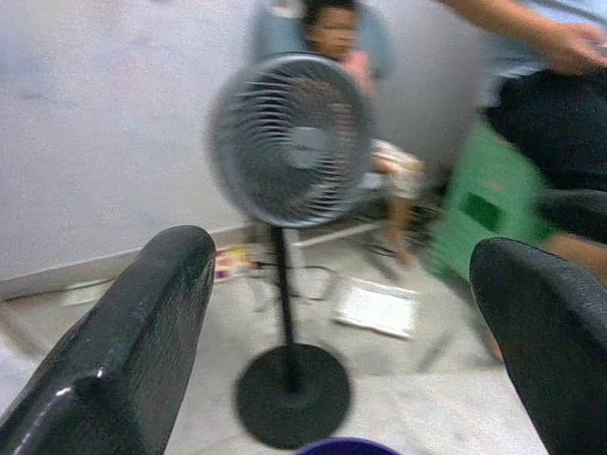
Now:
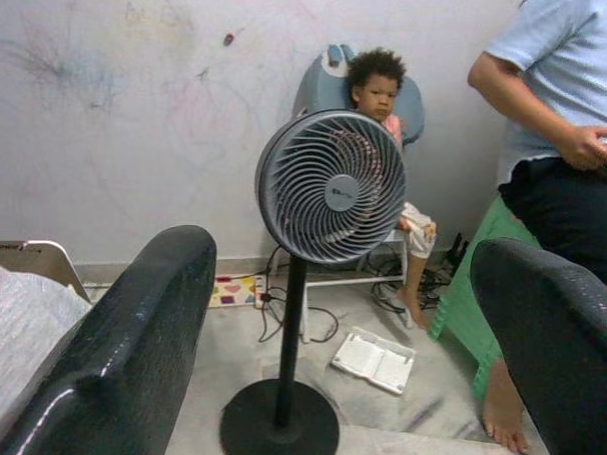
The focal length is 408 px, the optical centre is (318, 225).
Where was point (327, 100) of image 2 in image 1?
[279, 45]
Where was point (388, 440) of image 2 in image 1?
[402, 384]
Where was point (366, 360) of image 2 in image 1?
[369, 310]
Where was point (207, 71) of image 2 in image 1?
[144, 35]
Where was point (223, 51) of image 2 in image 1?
[158, 10]
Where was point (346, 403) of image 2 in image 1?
[355, 356]
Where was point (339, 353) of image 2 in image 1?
[341, 308]
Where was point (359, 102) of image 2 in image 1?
[314, 41]
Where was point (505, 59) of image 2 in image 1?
out of view
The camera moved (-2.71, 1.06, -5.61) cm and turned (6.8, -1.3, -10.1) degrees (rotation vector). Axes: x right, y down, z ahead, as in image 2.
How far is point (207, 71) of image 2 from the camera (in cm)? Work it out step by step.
Same point in image 1: (144, 35)
Lens distortion: small
With the camera's turn undone = (144, 35) rotated by (-6.8, 1.3, 10.1) degrees = (193, 67)
Shift in x = 193 - 207 = -14 px
Pixels from centre = 193 - 318 = -125 px
Depth = (focal length * move right - pixels from centre * move ahead) / shift = (408 * (-2.71) - (-125) * (-5.61)) / (-14) = (-1105.68 - 701.25) / (-14) = -1806.93 / (-14) = 129.1 cm
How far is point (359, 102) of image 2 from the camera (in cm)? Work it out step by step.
Same point in image 1: (314, 41)
Lens distortion: small
With the camera's turn undone = (314, 41) rotated by (-6.8, 1.3, 10.1) degrees = (350, 99)
Shift in x = 350 - 359 = -9 px, too small to triangulate
Depth ≈ 133.1 cm
